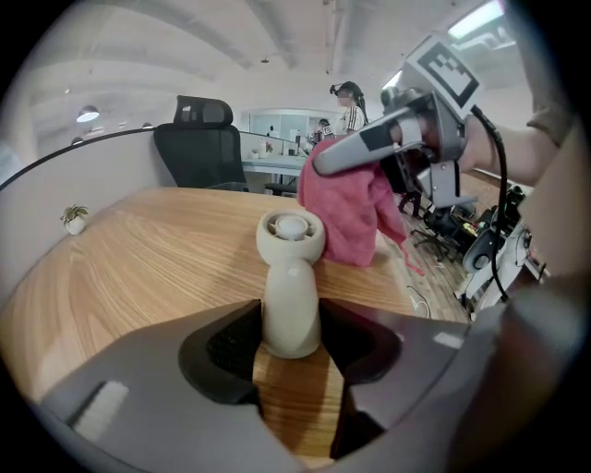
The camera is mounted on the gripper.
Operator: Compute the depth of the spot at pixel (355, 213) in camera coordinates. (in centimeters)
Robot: 13.8
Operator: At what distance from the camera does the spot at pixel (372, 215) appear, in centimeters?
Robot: 13.4
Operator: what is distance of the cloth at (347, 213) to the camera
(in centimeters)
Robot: 14.1
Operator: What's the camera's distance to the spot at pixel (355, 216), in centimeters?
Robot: 13.9
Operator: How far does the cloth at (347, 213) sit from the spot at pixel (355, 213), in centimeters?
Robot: 0.9
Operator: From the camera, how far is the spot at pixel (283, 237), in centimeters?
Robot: 12.3
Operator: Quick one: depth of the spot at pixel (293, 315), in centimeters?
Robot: 8.6
